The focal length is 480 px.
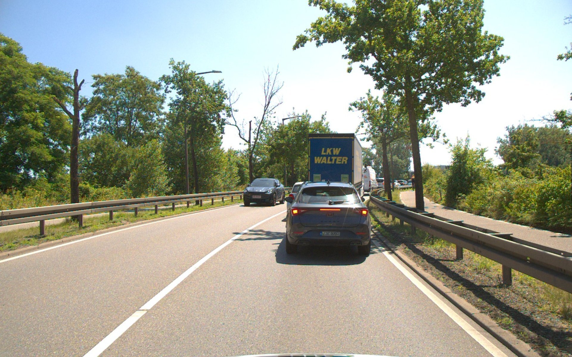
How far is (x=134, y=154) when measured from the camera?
42.8 m

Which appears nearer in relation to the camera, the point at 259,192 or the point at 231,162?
the point at 259,192

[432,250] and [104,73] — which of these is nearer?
[432,250]

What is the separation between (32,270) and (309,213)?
480 centimetres

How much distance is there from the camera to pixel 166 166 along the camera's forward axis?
123 feet

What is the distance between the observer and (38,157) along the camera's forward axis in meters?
28.7

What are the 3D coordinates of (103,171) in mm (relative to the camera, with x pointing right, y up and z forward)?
(-15992, 301, 41114)

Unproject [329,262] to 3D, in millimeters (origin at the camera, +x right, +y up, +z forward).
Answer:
(724, -1528, 8898)

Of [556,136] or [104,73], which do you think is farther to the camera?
[104,73]

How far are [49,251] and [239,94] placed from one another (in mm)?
27164

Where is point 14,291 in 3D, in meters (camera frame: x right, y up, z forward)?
(-3.69, -1.47, 6.42)

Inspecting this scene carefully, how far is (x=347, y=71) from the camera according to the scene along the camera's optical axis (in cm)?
1786

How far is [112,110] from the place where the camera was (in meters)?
50.3

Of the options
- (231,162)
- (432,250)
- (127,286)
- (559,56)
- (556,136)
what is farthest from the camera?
(231,162)

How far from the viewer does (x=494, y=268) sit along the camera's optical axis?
7.49 m

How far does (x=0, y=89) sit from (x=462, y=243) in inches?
1214

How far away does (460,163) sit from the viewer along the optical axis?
75.7 ft

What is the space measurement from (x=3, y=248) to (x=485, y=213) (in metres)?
15.4

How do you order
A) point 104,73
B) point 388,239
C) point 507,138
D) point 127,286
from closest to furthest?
point 127,286, point 388,239, point 507,138, point 104,73

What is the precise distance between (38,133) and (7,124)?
2.27 m

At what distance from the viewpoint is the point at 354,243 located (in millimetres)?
9005

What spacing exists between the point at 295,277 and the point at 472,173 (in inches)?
696

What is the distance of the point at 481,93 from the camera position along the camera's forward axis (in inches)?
574
